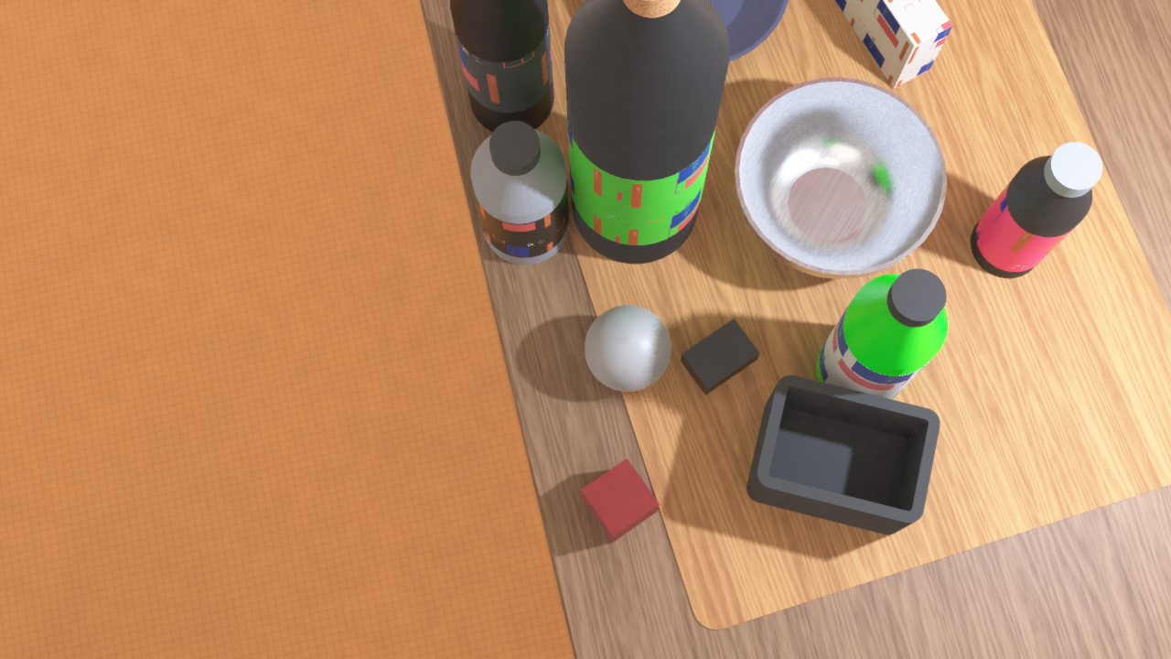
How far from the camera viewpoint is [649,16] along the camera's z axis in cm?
65.5

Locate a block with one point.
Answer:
(719, 356)

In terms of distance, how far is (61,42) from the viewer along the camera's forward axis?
6.367ft

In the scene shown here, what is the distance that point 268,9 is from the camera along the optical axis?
1.952m

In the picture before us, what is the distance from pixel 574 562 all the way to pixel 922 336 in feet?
0.892

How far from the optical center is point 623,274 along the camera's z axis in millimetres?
932

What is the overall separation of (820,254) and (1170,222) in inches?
9.67

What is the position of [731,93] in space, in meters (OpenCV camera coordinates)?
(0.104, -0.167, 0.967)

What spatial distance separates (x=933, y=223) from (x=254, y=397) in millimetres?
1148

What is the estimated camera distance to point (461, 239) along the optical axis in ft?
6.095

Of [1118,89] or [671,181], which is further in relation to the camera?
[1118,89]

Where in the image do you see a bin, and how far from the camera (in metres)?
(843, 456), 0.895 metres

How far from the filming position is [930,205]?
0.898 meters

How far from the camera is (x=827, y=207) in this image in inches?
36.99

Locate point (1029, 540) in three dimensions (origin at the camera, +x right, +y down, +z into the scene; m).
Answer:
(0.288, 0.137, 0.884)

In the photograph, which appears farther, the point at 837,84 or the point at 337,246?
the point at 337,246

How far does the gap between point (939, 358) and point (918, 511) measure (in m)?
0.132

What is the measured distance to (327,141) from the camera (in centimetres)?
189.7

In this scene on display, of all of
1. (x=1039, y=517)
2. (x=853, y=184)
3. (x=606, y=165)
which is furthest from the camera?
(x=853, y=184)
